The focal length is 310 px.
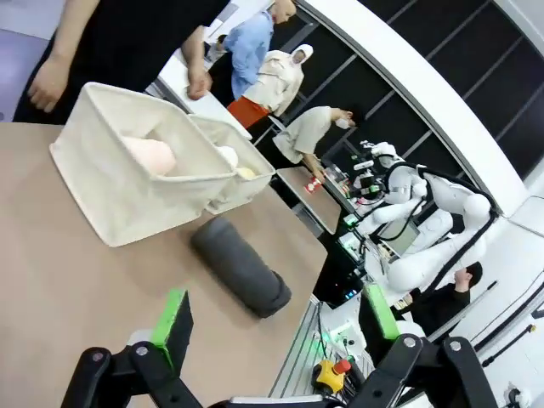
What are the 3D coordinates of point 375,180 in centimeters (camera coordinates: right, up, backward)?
(39.4, 10.7, -111.7)

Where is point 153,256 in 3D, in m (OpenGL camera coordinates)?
(-0.183, -0.074, -0.455)

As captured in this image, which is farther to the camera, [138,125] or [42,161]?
[138,125]

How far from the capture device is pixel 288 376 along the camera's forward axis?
0.710 metres

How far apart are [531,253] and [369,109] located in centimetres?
286.4

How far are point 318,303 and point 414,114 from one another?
3589 millimetres

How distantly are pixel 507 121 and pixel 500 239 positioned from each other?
165.7 cm

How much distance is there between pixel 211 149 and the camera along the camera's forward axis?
0.624m

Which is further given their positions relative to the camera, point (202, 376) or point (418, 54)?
point (418, 54)

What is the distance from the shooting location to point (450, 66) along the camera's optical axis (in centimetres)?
336.3

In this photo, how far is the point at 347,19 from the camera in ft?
11.912

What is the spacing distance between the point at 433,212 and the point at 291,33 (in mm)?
3290

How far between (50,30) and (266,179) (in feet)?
10.895

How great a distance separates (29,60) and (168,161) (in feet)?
8.422

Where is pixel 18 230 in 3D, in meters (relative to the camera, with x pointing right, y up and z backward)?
(-0.304, -0.026, -0.283)

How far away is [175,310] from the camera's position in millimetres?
117

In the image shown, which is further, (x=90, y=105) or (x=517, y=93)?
(x=517, y=93)

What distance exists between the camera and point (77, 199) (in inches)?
15.61

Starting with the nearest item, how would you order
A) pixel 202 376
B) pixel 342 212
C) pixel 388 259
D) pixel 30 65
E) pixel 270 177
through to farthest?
pixel 202 376 → pixel 270 177 → pixel 30 65 → pixel 388 259 → pixel 342 212

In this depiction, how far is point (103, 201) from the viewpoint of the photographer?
39.8 centimetres

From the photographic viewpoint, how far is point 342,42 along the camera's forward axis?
12.583 ft

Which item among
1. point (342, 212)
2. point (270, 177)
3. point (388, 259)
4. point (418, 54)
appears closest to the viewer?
point (270, 177)

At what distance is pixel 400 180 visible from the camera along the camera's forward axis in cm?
114.0
